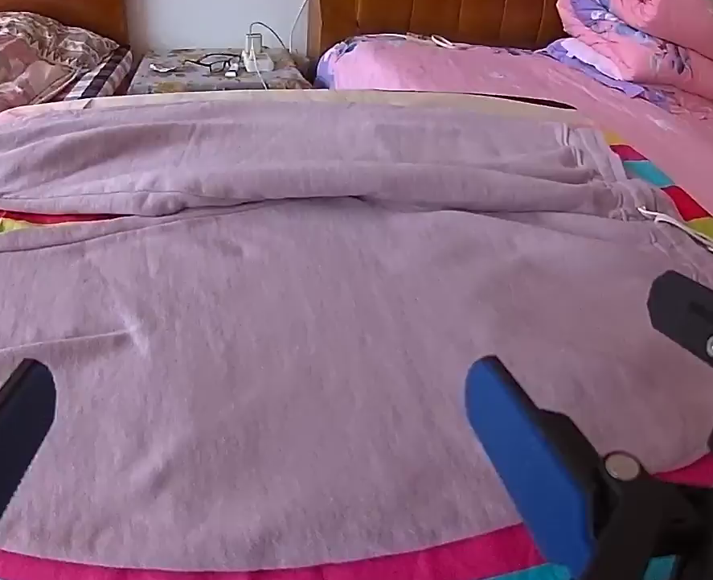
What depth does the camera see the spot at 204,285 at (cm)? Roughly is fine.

29

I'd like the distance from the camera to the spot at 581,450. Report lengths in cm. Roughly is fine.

8

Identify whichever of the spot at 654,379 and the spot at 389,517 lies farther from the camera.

spot at 654,379

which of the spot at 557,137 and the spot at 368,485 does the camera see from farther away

spot at 557,137

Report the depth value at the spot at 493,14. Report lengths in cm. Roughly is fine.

146

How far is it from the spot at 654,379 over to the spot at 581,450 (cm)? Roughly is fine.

24

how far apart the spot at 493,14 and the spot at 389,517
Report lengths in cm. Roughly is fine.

169

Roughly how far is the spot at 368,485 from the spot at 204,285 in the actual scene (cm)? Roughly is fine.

15

